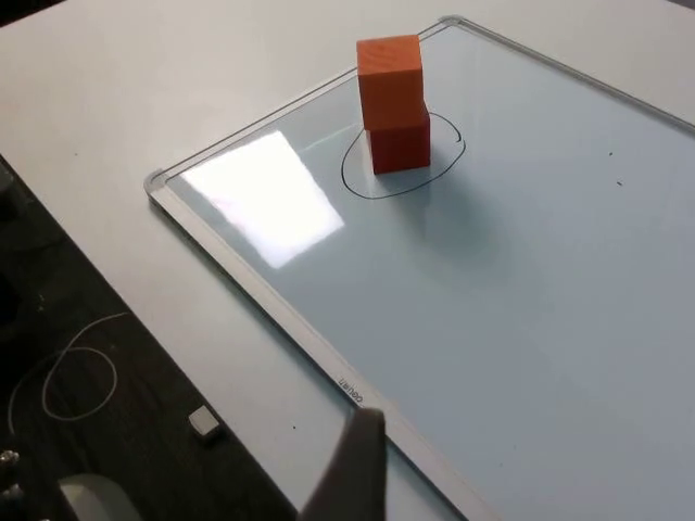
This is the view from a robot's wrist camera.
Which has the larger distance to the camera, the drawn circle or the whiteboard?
the drawn circle

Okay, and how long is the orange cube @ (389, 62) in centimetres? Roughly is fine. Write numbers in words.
seven centimetres

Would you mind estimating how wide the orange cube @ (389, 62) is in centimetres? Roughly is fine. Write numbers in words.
five centimetres

